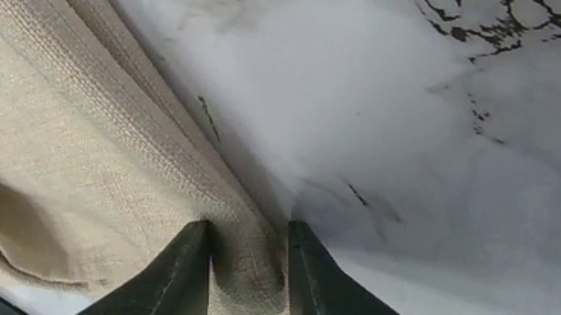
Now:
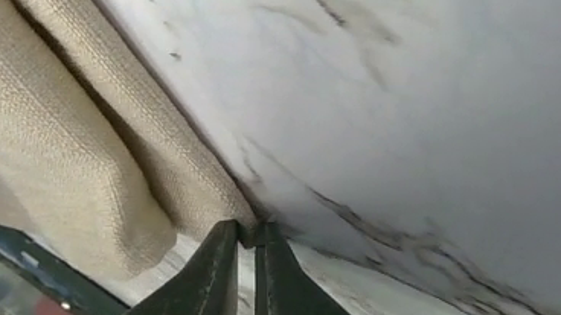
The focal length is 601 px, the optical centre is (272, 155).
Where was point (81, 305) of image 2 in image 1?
out of view
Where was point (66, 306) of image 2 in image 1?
out of view
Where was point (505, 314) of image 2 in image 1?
out of view
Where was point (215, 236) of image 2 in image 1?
on the gripper
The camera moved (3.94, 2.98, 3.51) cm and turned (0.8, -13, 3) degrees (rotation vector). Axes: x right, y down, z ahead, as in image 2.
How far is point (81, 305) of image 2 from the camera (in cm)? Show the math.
Match in image 1: out of view, so can't triangulate
Depth ≈ 41.8 cm
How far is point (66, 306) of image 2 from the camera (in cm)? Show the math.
Match in image 1: out of view, so can't triangulate
Depth ≈ 44.4 cm
